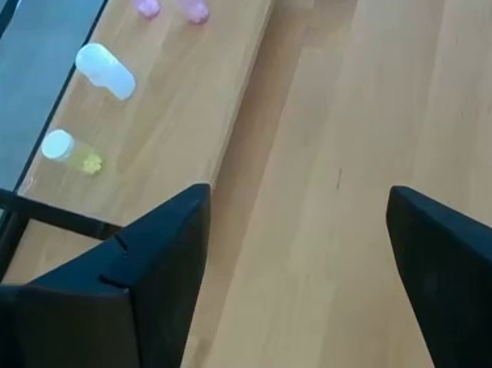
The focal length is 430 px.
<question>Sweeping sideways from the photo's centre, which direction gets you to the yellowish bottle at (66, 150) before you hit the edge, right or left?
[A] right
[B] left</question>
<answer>B</answer>
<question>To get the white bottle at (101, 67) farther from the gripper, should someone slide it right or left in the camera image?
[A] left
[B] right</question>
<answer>A</answer>
